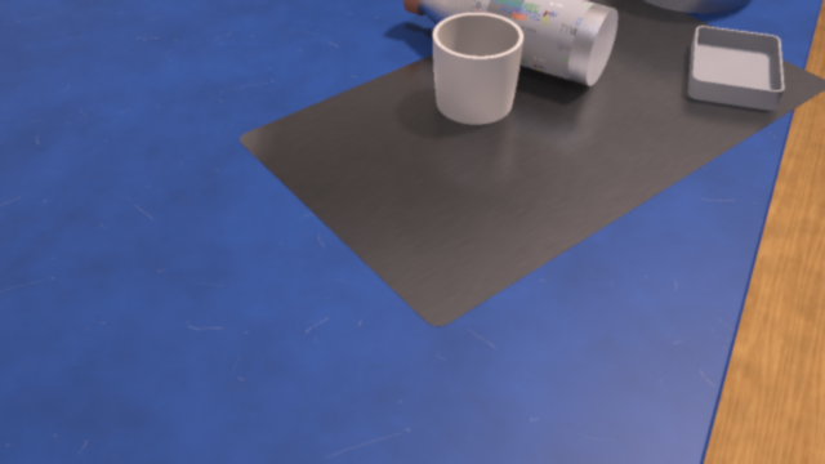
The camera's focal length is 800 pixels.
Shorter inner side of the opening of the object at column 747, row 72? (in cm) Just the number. 6.3
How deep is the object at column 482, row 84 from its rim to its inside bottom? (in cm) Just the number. 5.2
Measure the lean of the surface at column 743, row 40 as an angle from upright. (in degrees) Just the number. 0
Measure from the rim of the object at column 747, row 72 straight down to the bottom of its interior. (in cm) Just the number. 1.5
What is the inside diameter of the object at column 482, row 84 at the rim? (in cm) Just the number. 5.9
